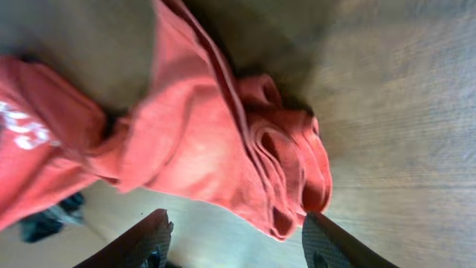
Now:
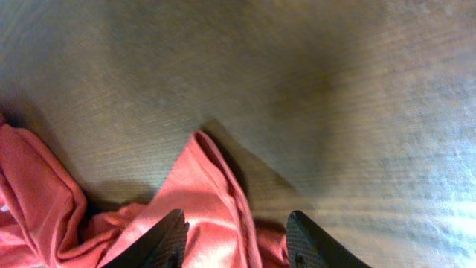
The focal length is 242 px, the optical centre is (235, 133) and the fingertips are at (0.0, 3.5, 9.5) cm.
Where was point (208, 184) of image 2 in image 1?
[184, 44]
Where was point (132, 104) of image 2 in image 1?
out of view
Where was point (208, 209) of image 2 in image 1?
[193, 74]
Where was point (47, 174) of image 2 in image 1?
[68, 98]
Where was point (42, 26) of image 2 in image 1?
out of view
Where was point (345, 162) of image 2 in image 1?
out of view
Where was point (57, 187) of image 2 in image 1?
[79, 107]
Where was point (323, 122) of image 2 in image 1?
out of view
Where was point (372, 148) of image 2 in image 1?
out of view
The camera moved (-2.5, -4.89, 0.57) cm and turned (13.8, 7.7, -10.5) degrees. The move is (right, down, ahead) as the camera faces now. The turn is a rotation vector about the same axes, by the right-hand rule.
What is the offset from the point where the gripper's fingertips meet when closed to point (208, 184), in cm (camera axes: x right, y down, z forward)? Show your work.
Same point in image 1: (184, 44)
Lens distortion: small
Corrected for the turn = (184, 44) rotated by (-13.8, -7.7, 10.5) degrees = (165, 94)
Disparity in y = 94 - 184 = -90 px
Pixels from centre = 94 - 133 = -39 px
Depth = (focal length · move down - pixels from centre · move ahead) / disparity = (242 · (-4.89) - (-39) · 0.57) / (-90) = (-1183.38 - (-22.23)) / (-90) = -1161.15 / (-90) = 12.9 cm
Right of the camera = (x - centre x) · depth / focal length = (208 - 235) · 12.9 / 242 = -1.4 cm
Down from the camera = (y - centre y) · depth / focal length = (184 - 133) · 12.9 / 242 = 2.7 cm
From the fingertips = (right, down, depth) - fingertips = (-1.4, 2.7, 12.9) - (0.0, 3.5, 9.5) = (-1.4, -0.8, 3.4) cm
If I closed now, would that point be between the fingertips? no
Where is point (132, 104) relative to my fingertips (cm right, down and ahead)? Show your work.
Same point in image 1: out of view, so can't triangulate
Depth by eye ≈ 14.4 cm
Right of the camera = (x - centre x) · depth / focal length = (132 - 235) · 14.4 / 242 = -6.1 cm
Down from the camera = (y - centre y) · depth / focal length = (104 - 133) · 14.4 / 242 = -1.7 cm
From the fingertips = (right, down, depth) - fingertips = (-6.1, -1.7, 14.4) - (0.0, 3.5, 9.5) = (-6.1, -5.2, 4.9) cm
If I closed now, would that point be between the fingertips? no
